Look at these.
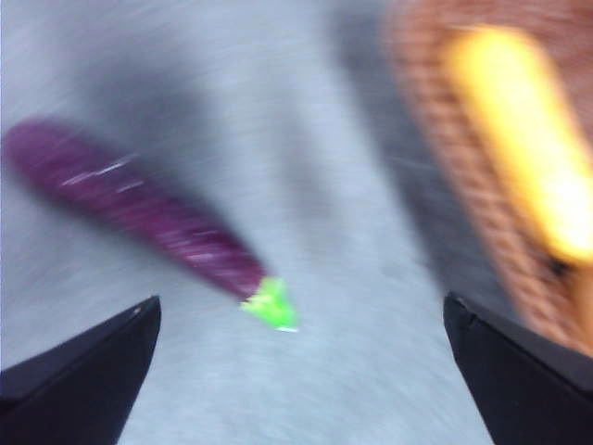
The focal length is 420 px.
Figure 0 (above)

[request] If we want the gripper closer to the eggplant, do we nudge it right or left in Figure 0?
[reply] Left.
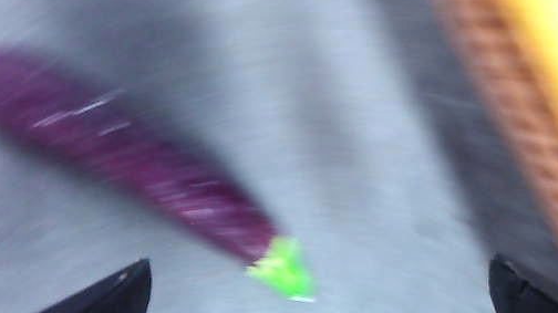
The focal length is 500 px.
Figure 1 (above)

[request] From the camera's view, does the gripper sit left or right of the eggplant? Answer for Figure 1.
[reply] Right.
